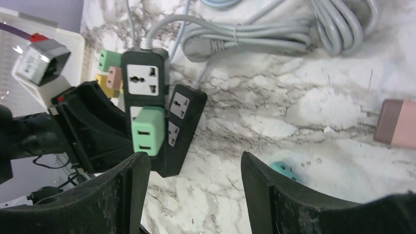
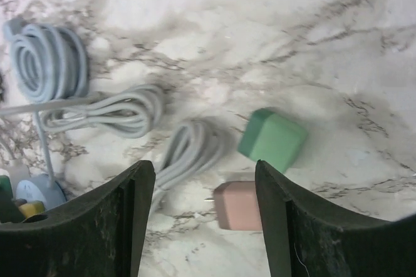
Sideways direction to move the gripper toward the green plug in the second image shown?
Right
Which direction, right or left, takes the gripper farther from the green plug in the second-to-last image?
Right
